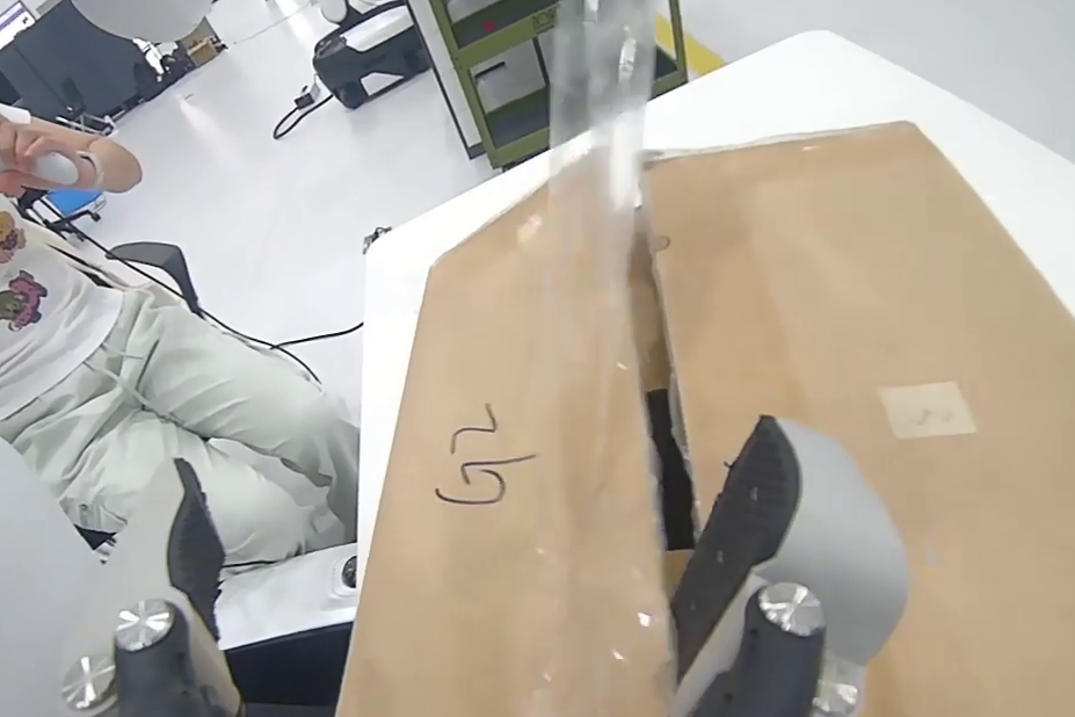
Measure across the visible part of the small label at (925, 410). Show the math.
Physical span ≈ 2.2 cm
Opposite edges: (887, 414), (968, 407)
Span in the image = sqrt((968 - 887)^2 + (414 - 407)^2) = 81 px
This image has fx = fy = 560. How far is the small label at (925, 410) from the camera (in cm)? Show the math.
Distance from the camera = focal length * physical span / span in the image = 560 * 2.2 / 81 = 15.2 cm
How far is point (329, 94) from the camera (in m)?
3.420
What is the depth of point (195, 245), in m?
2.820
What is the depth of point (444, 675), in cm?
16.6
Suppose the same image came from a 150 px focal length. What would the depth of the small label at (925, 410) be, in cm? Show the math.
Distance from the camera = focal length * physical span / span in the image = 150 * 2.2 / 81 = 4.1 cm
